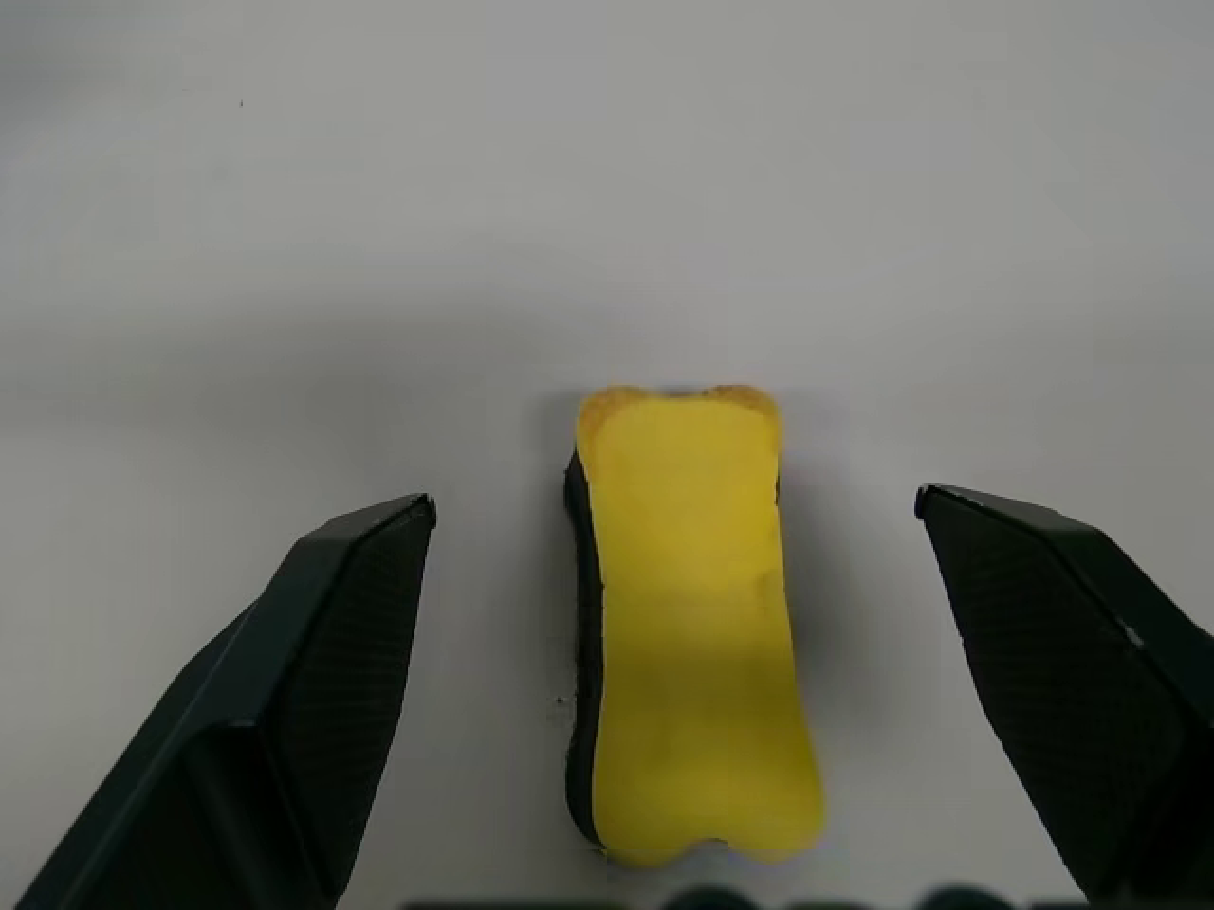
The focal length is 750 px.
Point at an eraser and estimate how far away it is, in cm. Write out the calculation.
Position in the image: (691, 626)
Edges: (692, 392), (695, 844)
Apparent span = sqrt((695 - 692)^2 + (844 - 392)^2) = 452 px
True span: about 6.7 cm
Distance from the camera = focal length * true span / apparent span = 750 * 6.7 / 452 = 11.1 cm
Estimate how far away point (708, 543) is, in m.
0.114
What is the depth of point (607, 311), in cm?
15.2
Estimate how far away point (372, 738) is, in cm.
7.9
